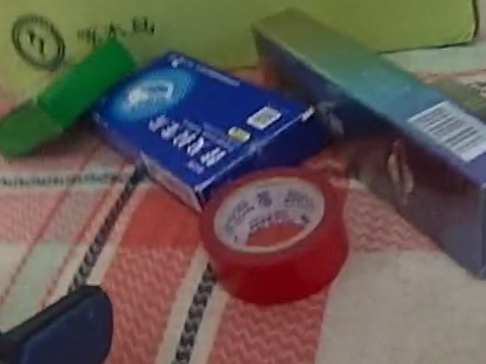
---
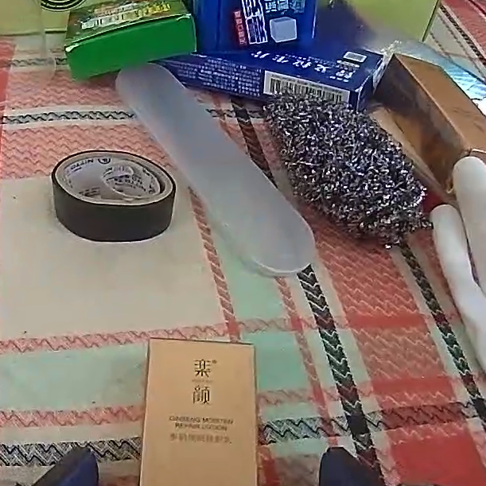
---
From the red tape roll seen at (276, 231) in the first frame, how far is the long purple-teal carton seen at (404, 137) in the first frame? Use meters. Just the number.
0.050
